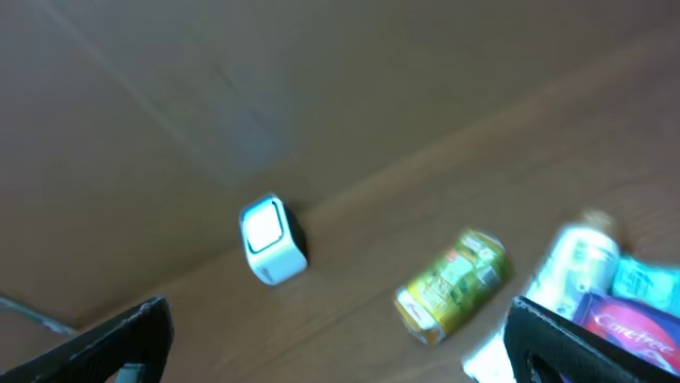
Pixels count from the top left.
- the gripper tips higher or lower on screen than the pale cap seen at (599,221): Lower.
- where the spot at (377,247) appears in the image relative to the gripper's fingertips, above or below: Above.
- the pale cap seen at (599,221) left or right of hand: Right.
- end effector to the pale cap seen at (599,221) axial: 8.8 in.
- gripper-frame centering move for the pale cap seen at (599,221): Right: 10.1 in; down: 3.8 in.
